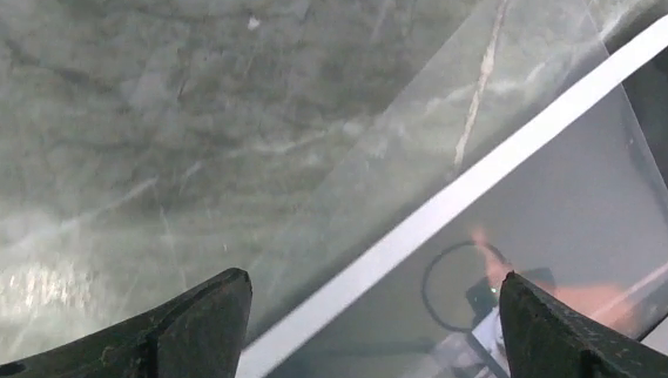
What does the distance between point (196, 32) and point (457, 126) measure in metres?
0.108

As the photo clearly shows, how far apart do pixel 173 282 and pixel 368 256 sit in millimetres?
77

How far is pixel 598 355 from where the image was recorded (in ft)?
0.257

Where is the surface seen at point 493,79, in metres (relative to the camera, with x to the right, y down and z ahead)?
(0.068, -0.047, 0.212)

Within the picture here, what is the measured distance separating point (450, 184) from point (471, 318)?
0.078 metres

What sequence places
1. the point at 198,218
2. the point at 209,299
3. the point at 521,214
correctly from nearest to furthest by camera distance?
the point at 209,299, the point at 198,218, the point at 521,214

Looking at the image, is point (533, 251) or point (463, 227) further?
point (533, 251)

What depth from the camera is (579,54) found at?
0.226 meters

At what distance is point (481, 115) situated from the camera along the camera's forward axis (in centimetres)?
21.6

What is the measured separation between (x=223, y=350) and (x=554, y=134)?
0.579 feet

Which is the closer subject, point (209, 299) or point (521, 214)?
point (209, 299)

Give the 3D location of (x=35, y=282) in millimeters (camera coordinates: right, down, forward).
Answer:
(-94, 30, 170)

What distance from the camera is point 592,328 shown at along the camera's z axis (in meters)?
0.092

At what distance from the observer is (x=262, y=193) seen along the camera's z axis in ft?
0.622

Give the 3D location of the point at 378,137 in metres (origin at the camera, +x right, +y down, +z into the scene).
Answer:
(0.018, -0.020, 0.201)

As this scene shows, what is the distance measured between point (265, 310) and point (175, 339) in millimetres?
108

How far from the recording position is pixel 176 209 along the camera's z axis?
7.08 inches

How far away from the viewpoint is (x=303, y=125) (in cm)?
18.8

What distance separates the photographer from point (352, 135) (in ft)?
0.644

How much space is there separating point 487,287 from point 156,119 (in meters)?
0.171

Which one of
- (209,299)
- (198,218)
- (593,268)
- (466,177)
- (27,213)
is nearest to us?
(209,299)

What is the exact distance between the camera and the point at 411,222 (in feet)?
0.713

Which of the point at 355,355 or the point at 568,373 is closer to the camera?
the point at 568,373
